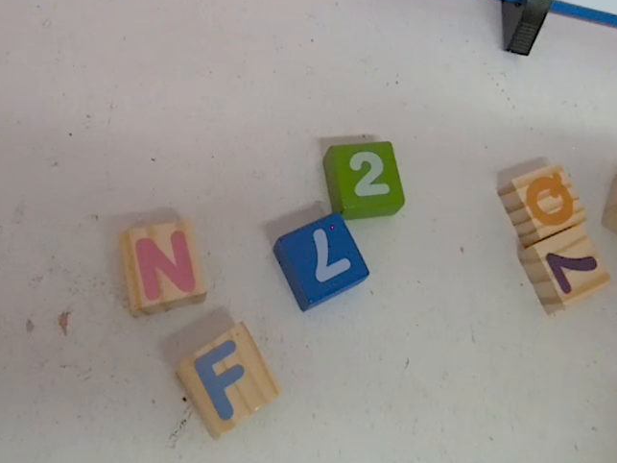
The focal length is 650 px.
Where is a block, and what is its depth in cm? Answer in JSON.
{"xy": [357, 165], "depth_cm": 28.5}
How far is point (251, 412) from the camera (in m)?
0.239
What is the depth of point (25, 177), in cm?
26.3
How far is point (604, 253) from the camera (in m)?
0.316
